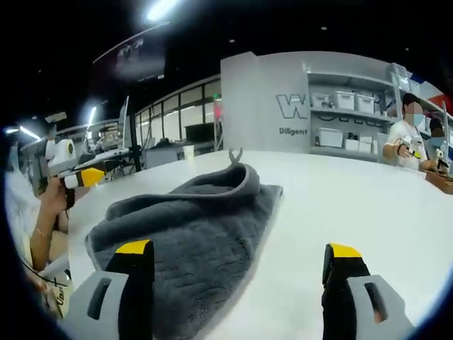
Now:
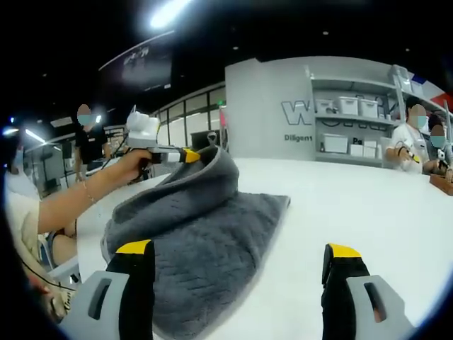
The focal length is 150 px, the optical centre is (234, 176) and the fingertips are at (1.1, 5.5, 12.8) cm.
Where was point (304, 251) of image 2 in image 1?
[299, 242]
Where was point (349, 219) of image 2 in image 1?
[345, 212]
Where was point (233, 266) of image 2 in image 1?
[226, 260]
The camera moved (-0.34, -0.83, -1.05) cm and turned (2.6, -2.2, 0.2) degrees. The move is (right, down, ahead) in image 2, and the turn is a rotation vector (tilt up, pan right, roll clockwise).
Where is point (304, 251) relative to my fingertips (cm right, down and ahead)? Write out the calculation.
Same point in image 1: (299, 242)
Lens distortion: too large to triangulate
Depth ≈ 18.5 cm
Right of the camera ≈ 10.3 cm
Down from the camera ≈ 11.0 cm
Offset = (right, down, depth) - fingertips = (10.3, 11.0, 18.5) - (1.1, 5.5, 12.8) = (9.2, 5.5, 5.7) cm
Between the fingers? no
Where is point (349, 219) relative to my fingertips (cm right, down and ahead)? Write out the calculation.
Same point in image 1: (345, 212)
Lens distortion: too large to triangulate
Depth ≈ 23.6 cm
Right of the camera ≈ 24.1 cm
Down from the camera ≈ 9.1 cm
Offset = (right, down, depth) - fingertips = (24.1, 9.1, 23.6) - (1.1, 5.5, 12.8) = (23.0, 3.6, 10.8) cm
Between the fingers? no
